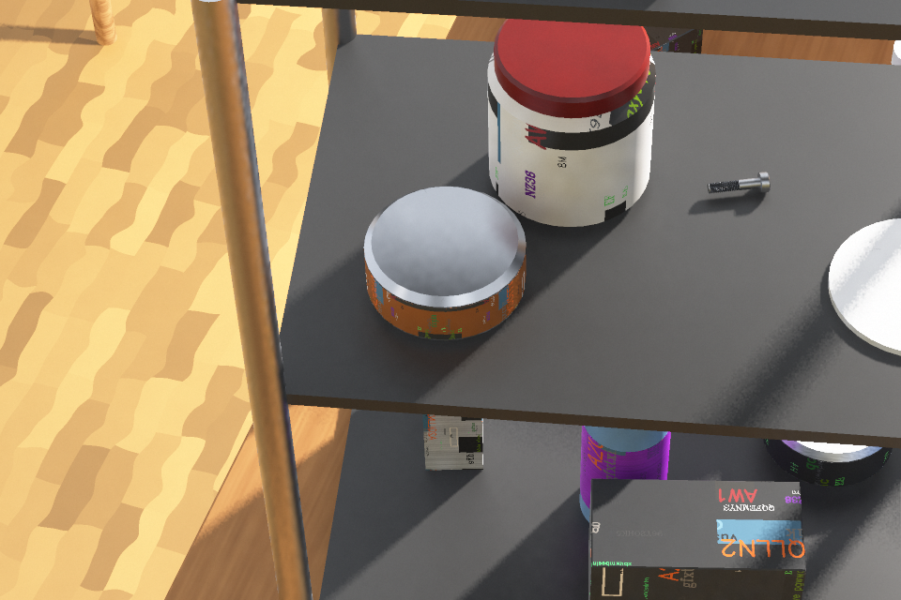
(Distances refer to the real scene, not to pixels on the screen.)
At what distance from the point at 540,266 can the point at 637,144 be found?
8.4cm

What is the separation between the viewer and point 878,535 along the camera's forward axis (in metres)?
1.453

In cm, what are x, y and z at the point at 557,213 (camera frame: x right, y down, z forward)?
(5.8, -4.7, 123.8)

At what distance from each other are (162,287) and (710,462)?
1465 mm

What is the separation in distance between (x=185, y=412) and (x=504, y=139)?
5.122 feet

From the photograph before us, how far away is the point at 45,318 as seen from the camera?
282.7cm

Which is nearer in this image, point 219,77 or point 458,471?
point 219,77

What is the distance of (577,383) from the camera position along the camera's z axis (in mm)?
1184

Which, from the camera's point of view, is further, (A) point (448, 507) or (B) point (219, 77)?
(A) point (448, 507)

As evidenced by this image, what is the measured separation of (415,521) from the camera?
1.469 meters

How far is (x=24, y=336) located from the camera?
281.0 cm

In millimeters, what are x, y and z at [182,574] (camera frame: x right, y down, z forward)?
(-170, 174, 1459)

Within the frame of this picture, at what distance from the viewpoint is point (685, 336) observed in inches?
47.33

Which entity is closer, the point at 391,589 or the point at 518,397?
the point at 518,397

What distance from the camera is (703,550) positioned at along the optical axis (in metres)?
1.356

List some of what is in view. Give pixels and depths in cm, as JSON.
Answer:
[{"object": "jar", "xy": [570, 119], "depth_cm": 119.0}, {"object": "box", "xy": [695, 540], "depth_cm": 136.1}]

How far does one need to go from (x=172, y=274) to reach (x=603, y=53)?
1.726 meters

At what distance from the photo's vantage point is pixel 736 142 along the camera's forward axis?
1.292 meters
